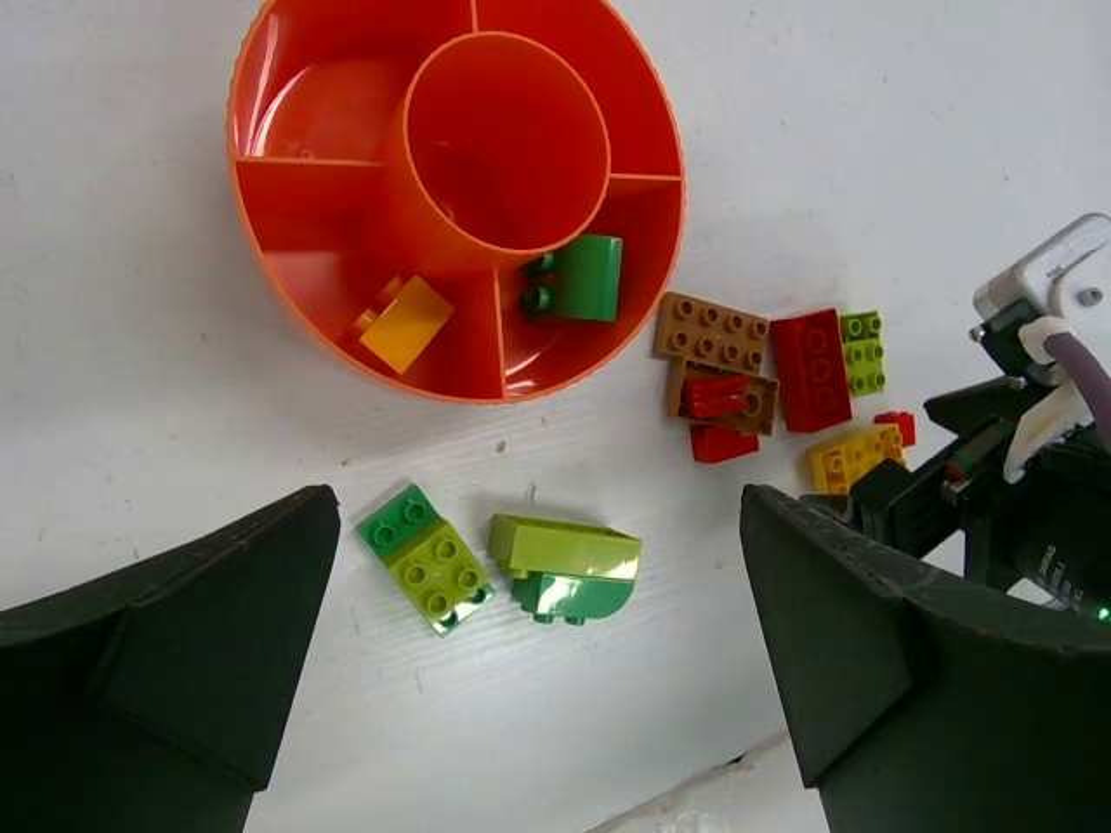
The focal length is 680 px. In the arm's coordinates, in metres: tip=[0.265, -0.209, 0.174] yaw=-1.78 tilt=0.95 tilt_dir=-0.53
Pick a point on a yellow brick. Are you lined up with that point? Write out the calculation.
Yellow brick: pixel (419, 313)
Where the gripper would land if lowered vertically: (397, 462)
Error right in the image ≈ -0.004 m
Error up in the image ≈ 0.055 m
Image right, in the arm's axes = (cos(yaw), sin(yaw)) = (cos(-1.78), sin(-1.78)) = (-0.208, -0.978)
Image up, in the arm's axes = (-sin(yaw), cos(yaw)) = (0.978, -0.208)
Move = error right × image right + error up × image up = -0.004 × (-0.208, -0.978) + 0.055 × (0.978, -0.208) = (0.055, -0.008) m
Target = tip + move = (0.265, -0.209) + (0.055, -0.008) = (0.320, -0.217) m
Length of the move = √(0.055² + (-0.008)²) = 0.056 m
Lined up (within 0.02 m)? 0.056 ≥ 0.02, so no
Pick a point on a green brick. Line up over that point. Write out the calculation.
Green brick: pixel (573, 599)
Where the gripper would land if lowered vertically: (397, 462)
Error right in the image ≈ 0.073 m
Error up in the image ≈ -0.062 m
Image right, in the arm's axes = (cos(yaw), sin(yaw)) = (cos(-1.78), sin(-1.78)) = (-0.208, -0.978)
Image up, in the arm's axes = (-sin(yaw), cos(yaw)) = (0.978, -0.208)
Move = error right × image right + error up × image up = 0.073 × (-0.208, -0.978) + (-0.062) × (0.978, -0.208) = (-0.076, -0.058) m
Target = tip + move = (0.265, -0.209) + (-0.076, -0.058) = (0.189, -0.267) m
Length of the move = √((-0.076)² + (-0.058)²) = 0.096 m
Lined up already (within 0.02 m)? 0.096 ≥ 0.02, so no
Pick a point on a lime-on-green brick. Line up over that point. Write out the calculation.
Lime-on-green brick: pixel (526, 545)
Where the gripper would land if lowered vertically: (397, 462)
Error right in the image ≈ 0.050 m
Error up in the image ≈ -0.036 m
Image right, in the arm's axes = (cos(yaw), sin(yaw)) = (cos(-1.78), sin(-1.78)) = (-0.208, -0.978)
Image up, in the arm's axes = (-sin(yaw), cos(yaw)) = (0.978, -0.208)
Move = error right × image right + error up × image up = 0.050 × (-0.208, -0.978) + (-0.036) × (0.978, -0.208) = (-0.046, -0.041) m
Target = tip + move = (0.265, -0.209) + (-0.046, -0.041) = (0.219, -0.250) m
Length of the move = √((-0.046)² + (-0.041)²) = 0.062 m
Lined up already (within 0.02 m)? 0.062 ≥ 0.02, so no
